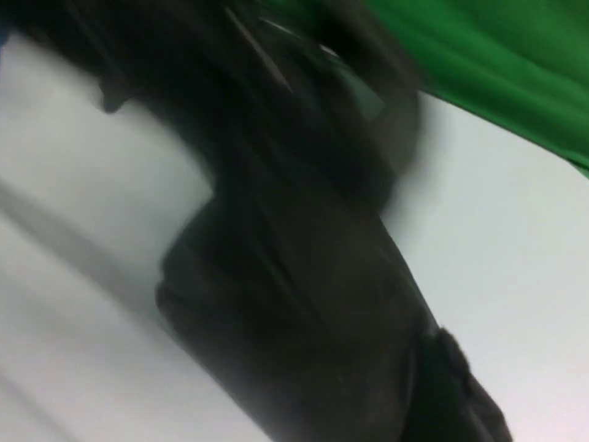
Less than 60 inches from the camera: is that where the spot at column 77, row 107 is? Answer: Yes.
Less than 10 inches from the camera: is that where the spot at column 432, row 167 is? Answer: No.
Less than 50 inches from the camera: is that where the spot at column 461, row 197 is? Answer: Yes.
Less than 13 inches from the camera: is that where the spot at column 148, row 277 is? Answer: No.
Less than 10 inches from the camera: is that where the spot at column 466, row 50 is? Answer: No.
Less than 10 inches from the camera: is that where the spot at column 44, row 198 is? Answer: No.
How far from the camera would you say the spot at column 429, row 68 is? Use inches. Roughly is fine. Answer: Around 23 inches.
